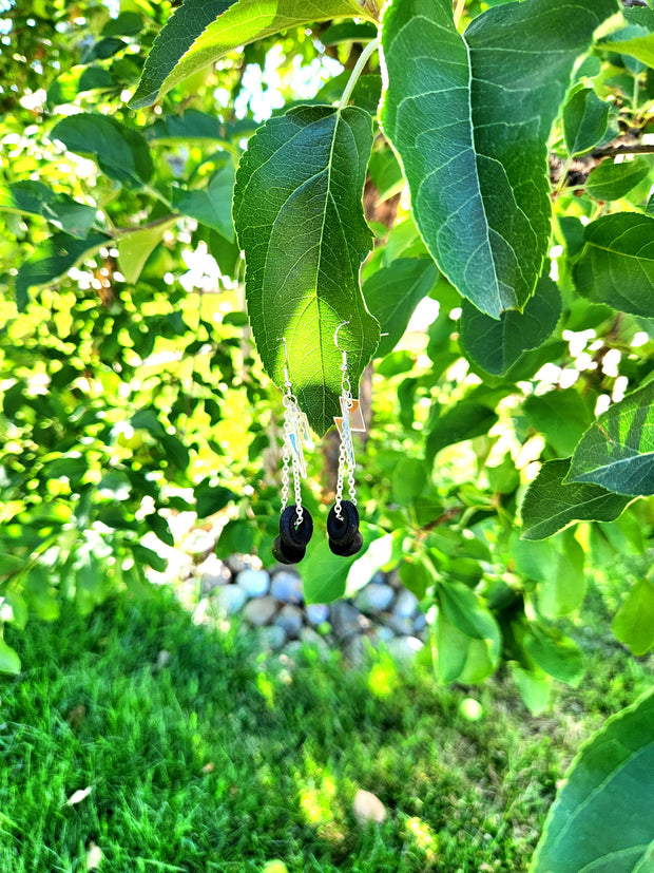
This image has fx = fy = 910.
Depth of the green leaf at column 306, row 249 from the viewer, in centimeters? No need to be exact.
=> 22 centimeters or so.
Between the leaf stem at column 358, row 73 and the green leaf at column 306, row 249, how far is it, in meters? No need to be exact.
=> My estimate is 0.04 meters.
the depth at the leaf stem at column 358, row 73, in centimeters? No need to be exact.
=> Approximately 22 centimeters.
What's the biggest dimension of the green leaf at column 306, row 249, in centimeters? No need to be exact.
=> around 8 centimeters
